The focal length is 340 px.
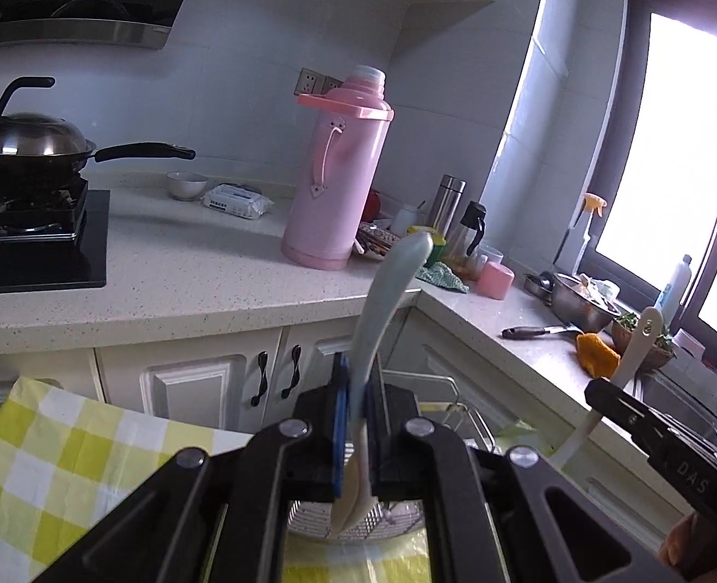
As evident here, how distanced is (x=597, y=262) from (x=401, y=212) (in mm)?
759

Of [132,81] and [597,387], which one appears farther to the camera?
[132,81]

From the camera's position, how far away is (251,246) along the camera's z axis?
60.4 cm

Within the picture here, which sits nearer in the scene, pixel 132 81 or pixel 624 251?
pixel 132 81

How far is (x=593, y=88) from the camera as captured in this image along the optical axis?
0.77 metres

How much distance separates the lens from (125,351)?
35.8cm

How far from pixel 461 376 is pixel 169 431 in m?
0.54

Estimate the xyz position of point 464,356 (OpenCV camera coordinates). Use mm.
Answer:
(207, 128, 628)

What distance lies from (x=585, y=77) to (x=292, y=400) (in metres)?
1.33

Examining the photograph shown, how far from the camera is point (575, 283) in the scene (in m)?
0.83

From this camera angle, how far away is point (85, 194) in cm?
48.2

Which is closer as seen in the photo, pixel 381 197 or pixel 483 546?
pixel 483 546

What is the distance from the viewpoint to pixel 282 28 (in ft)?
2.36

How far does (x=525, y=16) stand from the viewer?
60.3cm

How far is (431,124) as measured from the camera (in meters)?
0.90

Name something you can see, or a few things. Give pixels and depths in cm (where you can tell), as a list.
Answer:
- yellow checked table [59,456]
- pink thermos [339,178]: 53.8 cm
- pale blue-white spoon [385,304]: 9.3 cm
- stove [91,253]: 38.2 cm
- counter [184,271]: 45.1 cm

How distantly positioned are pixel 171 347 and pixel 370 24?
3.625ft

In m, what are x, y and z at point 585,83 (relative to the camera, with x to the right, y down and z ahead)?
(0.782, -0.706, 0.787)
